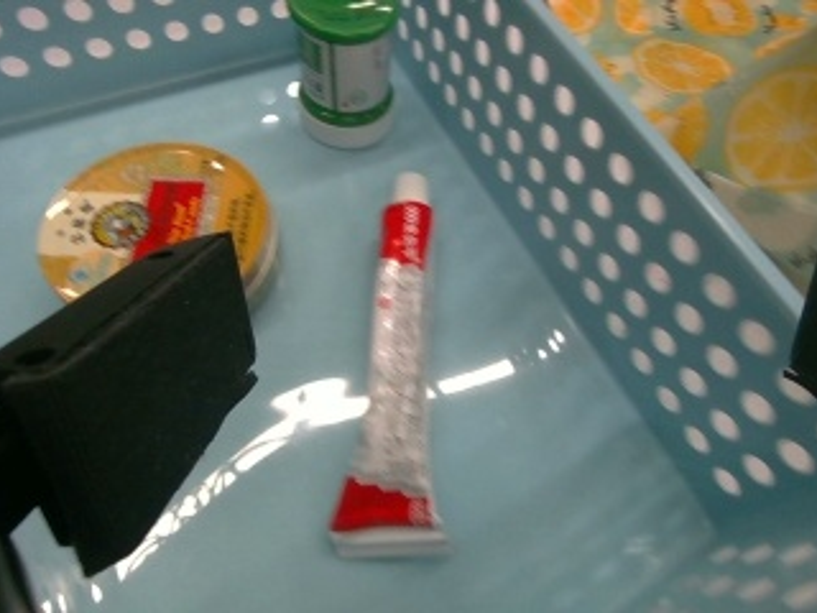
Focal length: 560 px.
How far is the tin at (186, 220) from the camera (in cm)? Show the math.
Actual span ≈ 7.0 cm
Opposite edges: (41, 223), (271, 219)
Span in the image = sqrt((271 - 41)^2 + (223 - 219)^2) = 230 px
Distance from the camera = focal length * actual span / span in the image = 560 * 7.0 / 230 = 17.0 cm
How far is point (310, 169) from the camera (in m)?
0.227
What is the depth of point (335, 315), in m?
0.200
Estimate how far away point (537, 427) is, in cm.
19.1
